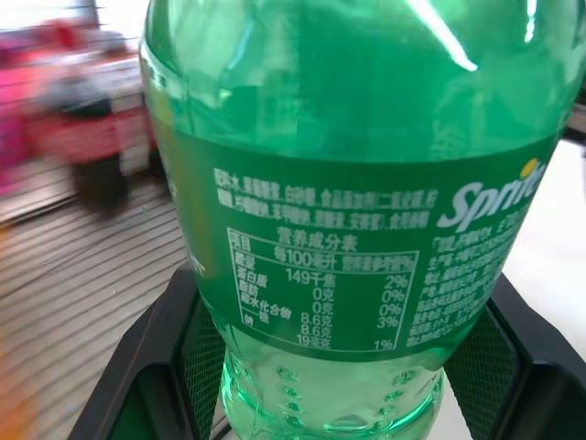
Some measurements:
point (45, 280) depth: 28.1 cm.
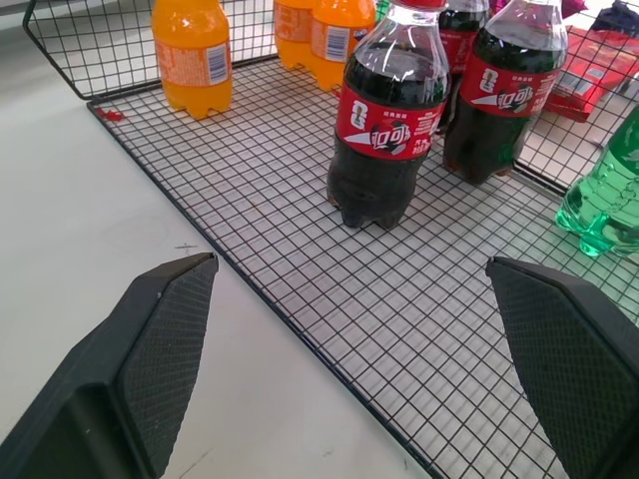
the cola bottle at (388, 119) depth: 22.2 cm.
